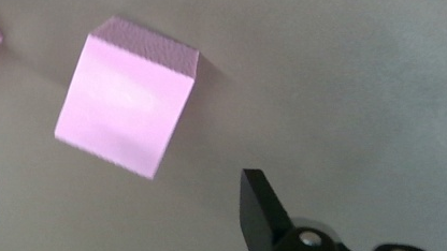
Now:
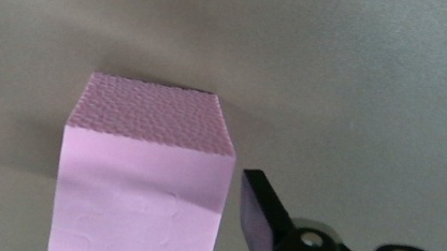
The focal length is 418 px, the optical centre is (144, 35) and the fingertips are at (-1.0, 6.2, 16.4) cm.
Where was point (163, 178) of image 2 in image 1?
[145, 84]
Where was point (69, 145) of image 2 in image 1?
[87, 49]
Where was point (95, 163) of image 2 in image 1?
[101, 65]
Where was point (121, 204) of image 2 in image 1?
[113, 96]
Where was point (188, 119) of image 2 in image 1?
[171, 55]
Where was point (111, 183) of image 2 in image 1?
[109, 81]
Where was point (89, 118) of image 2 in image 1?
[104, 36]
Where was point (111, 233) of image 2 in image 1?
[102, 115]
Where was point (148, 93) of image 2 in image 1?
[149, 36]
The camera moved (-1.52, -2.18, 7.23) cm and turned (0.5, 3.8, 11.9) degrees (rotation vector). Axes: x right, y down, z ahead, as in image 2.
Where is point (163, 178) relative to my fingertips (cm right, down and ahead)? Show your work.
Match in image 1: (145, 84)
Lens distortion: small
Corrected for the turn = (145, 84) rotated by (-0.5, -3.8, -11.9) degrees = (128, 89)
Parallax in y = 89 - 178 = -89 px
Pixels from centre = 89 - 35 = 54 px
Depth = (focal length · move down - pixels from centre · move ahead) / parallax = (418 · (-2.18) - 54 · 7.23) / (-89) = (-911.24 - 390.42) / (-89) = -1301.66 / (-89) = 14.6 cm
Right of the camera = (x - centre x) · depth / focal length = (163 - 144) · 14.6 / 418 = 0.7 cm
Down from the camera = (y - centre y) · depth / focal length = (178 - 35) · 14.6 / 418 = 5.0 cm
From the fingertips = (right, down, depth) - fingertips = (0.7, 5.0, 14.6) - (-1.0, 6.2, 16.4) = (1.7, -1.2, -1.8) cm
Would closing now pinch that exact spot? maybe
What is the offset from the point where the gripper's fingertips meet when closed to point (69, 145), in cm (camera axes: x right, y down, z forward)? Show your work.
Match in image 1: (87, 49)
Lens distortion: small
Corrected for the turn = (87, 49) rotated by (-0.5, -3.8, -11.9) degrees = (63, 67)
Parallax in y = 67 - 145 = -78 px
Pixels from centre = 67 - 35 = 32 px
Depth = (focal length · move down - pixels from centre · move ahead) / parallax = (418 · (-2.18) - 32 · 7.23) / (-78) = (-911.24 - 231.36) / (-78) = -1142.6 / (-78) = 14.6 cm
Right of the camera = (x - centre x) · depth / focal length = (69 - 144) · 14.6 / 418 = -2.6 cm
Down from the camera = (y - centre y) · depth / focal length = (145 - 35) · 14.6 / 418 = 3.8 cm
From the fingertips = (right, down, depth) - fingertips = (-2.6, 3.8, 14.6) - (-1.0, 6.2, 16.4) = (-1.6, -2.4, -1.8) cm
Would closing now pinch that exact spot? no
